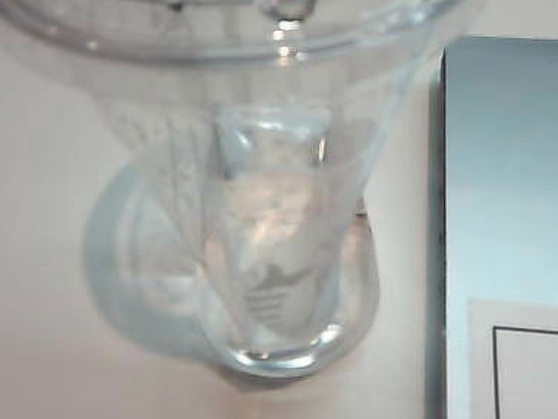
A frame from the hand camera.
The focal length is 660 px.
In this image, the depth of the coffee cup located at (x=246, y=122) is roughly 0.11 metres.
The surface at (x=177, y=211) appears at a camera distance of 0.14 metres.
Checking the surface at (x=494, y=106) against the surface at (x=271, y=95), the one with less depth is the surface at (x=271, y=95).
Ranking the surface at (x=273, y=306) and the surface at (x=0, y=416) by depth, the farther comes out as the surface at (x=0, y=416).
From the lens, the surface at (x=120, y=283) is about 0.24 metres away.
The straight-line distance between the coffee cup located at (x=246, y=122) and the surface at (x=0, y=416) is 0.16 metres.
